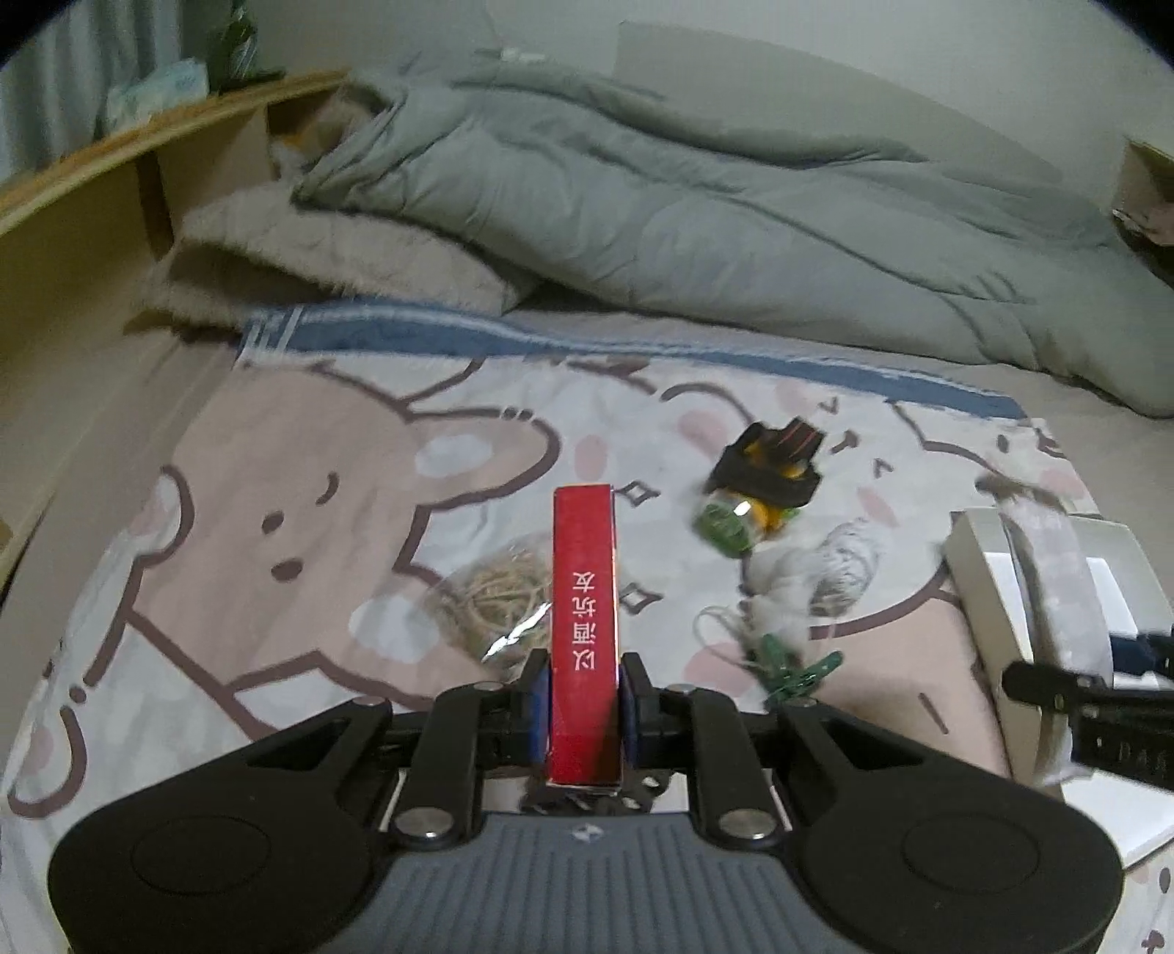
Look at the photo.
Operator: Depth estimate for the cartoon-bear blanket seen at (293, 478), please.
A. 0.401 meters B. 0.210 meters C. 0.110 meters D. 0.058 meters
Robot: A
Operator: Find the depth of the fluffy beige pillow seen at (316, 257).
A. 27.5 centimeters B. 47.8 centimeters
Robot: B
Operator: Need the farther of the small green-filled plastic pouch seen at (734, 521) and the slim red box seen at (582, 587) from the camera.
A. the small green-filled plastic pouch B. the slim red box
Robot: A
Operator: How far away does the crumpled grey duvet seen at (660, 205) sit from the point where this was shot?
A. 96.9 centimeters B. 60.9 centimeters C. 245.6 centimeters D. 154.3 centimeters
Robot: B
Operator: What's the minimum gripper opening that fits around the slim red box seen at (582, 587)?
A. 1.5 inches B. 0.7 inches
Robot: B
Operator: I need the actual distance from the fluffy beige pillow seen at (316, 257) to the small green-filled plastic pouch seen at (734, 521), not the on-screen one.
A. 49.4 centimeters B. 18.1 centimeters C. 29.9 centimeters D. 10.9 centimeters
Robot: A
